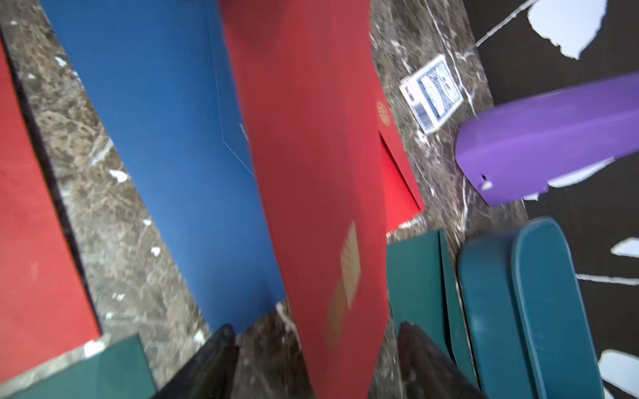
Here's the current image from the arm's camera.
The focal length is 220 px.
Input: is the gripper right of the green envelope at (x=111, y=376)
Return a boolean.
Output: True
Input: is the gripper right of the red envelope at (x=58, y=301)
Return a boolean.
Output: True
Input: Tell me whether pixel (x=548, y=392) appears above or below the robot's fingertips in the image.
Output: Below
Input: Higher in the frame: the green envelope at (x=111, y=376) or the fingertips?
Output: The fingertips
